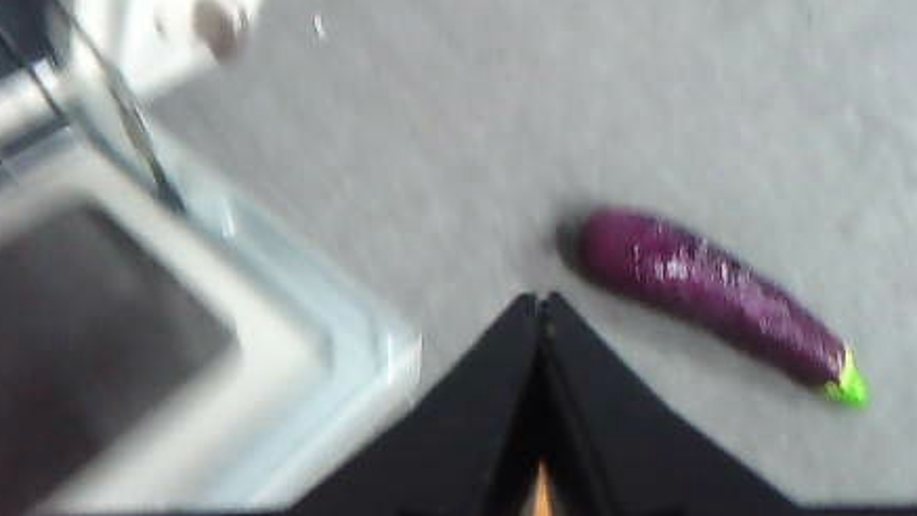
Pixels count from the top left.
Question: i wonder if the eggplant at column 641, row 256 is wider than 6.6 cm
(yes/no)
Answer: No.

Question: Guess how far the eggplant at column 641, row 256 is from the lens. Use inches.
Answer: About 17.0 in.

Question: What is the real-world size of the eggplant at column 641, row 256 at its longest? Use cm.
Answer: About 15.1 cm.

